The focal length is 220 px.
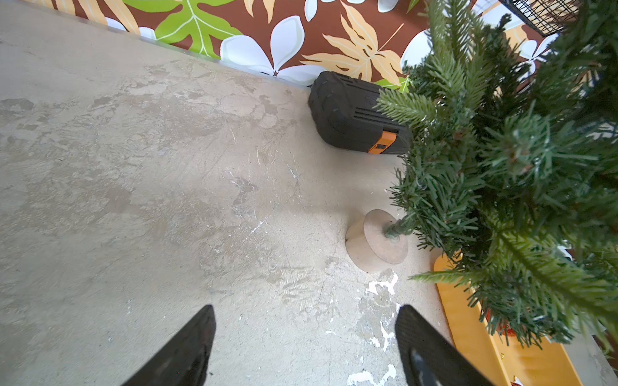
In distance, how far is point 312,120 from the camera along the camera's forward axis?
452 mm

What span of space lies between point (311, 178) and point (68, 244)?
29.0 cm

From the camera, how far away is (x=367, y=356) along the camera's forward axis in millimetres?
275

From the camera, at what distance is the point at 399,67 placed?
53.9 centimetres

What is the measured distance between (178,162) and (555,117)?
35.2 centimetres

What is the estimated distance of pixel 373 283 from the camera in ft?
1.077

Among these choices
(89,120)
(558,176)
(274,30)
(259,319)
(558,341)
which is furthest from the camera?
(274,30)

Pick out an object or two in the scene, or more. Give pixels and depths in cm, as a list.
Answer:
- orange latch (386,138): 43.4 cm

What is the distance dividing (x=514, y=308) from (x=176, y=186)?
343mm

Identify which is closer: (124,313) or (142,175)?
(124,313)

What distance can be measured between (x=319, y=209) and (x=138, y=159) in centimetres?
24.6

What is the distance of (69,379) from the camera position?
0.566ft

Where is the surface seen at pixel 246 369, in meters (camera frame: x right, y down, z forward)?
(-0.062, 0.162, 0.221)

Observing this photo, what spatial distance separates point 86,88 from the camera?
0.287 meters

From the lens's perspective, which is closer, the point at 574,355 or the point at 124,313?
the point at 124,313

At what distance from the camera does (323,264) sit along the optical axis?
0.308 m

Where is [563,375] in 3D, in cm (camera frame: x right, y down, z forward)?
(37.0, 24.9, 32.8)

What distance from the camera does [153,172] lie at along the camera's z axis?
0.893 ft
